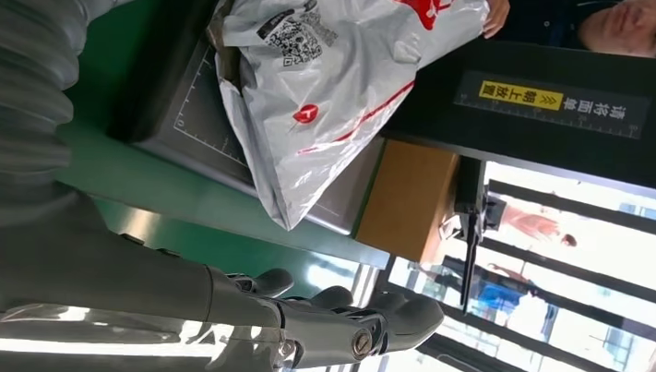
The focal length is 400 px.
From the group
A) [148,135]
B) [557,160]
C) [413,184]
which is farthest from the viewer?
[413,184]

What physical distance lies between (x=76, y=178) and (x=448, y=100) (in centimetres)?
41.9

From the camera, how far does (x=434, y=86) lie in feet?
1.703

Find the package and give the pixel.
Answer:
(333, 71)

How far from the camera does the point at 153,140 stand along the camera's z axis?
0.833ft

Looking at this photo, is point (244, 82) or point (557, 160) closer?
point (244, 82)

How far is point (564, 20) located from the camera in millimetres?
1017

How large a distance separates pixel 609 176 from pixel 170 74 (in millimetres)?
440

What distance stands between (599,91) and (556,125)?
0.057m

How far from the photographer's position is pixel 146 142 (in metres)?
0.252

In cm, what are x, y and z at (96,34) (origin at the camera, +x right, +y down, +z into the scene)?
(-13.6, -8.9, 23.6)

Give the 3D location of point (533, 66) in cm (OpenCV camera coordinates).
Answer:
(24.9, -14.5, 47.6)

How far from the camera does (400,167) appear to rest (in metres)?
0.635

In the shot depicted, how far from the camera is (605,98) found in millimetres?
436

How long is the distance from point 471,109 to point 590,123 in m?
0.131

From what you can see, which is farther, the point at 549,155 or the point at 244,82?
the point at 549,155

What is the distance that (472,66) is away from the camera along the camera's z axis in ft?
1.657

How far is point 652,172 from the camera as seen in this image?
0.403m
